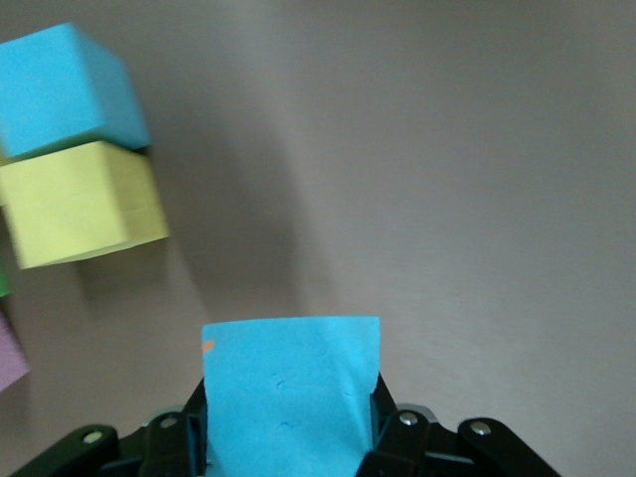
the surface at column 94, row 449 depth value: 10 cm
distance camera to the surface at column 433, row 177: 27 cm
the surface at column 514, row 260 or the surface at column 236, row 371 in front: the surface at column 236, row 371
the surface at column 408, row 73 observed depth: 27 cm
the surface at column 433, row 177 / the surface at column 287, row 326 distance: 18 cm
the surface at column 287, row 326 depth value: 13 cm
